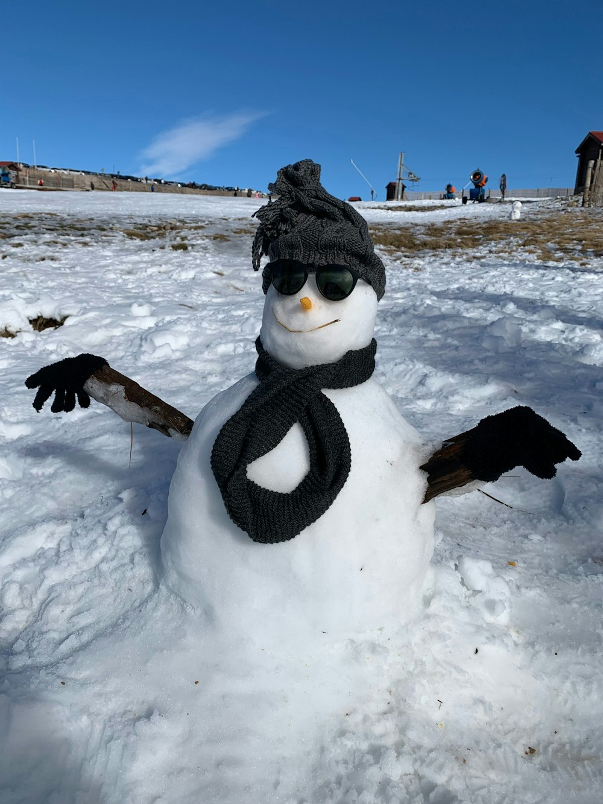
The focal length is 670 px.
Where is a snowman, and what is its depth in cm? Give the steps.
Position in the image: (307, 446)
Edges: (299, 164), (311, 634)
Size in pixels = sqrt((311 - 299)^2 + (634 - 164)^2) = 470 px
Real size ≈ 76.4 cm
Distance from the camera = focal length * real size / size in pixels = 670 * 76.4 / 470 = 108.9 cm
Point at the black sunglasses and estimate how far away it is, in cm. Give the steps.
Position in the image: (325, 278)
Edges: (270, 273), (356, 283)
Size in pixels = sqrt((356 - 270)^2 + (283 - 273)^2) = 87 px
Real size ≈ 13.9 cm
Distance from the camera = focal length * real size / size in pixels = 670 * 13.9 / 87 = 107.0 cm
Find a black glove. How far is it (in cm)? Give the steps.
Position in the image: (516, 446)
Edges: (464, 449), (574, 444)
Size in pixels = sqrt((574 - 464)^2 + (449 - 444)^2) = 110 px
Real size ≈ 16.4 cm
Distance from the camera = focal length * real size / size in pixels = 670 * 16.4 / 110 = 99.9 cm
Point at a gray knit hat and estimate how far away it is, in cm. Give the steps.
Position in the image: (315, 228)
Edges: (268, 186), (383, 275)
Size in pixels = sqrt((383 - 268)^2 + (275 - 186)^2) = 145 px
Real size ≈ 24.7 cm
Distance from the camera = focal length * real size / size in pixels = 670 * 24.7 / 145 = 114.1 cm
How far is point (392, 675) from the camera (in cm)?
110.1
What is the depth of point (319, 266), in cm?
108.4
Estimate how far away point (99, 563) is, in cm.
134.6
